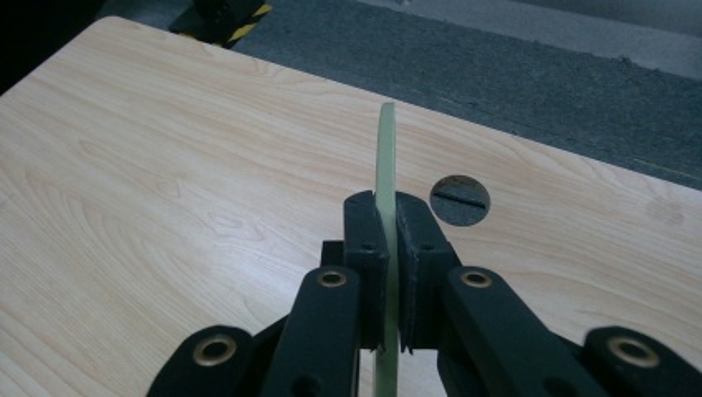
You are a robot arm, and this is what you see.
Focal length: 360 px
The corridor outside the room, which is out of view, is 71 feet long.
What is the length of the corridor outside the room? 71 feet
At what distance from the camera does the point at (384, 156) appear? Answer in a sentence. In camera coordinates, the point at (384, 156) has a depth of 4.7 inches.
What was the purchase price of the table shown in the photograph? The photograph cannot show this.
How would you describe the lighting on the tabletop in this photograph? The tabletop is lit unevenly, with some areas brighter than others.
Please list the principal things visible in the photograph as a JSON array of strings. ["black gripper", "thin pale green object", "table with a wood-grain surface", "dark round cable-hole cover", "grey floor covering", "black and yellow striped marking"]
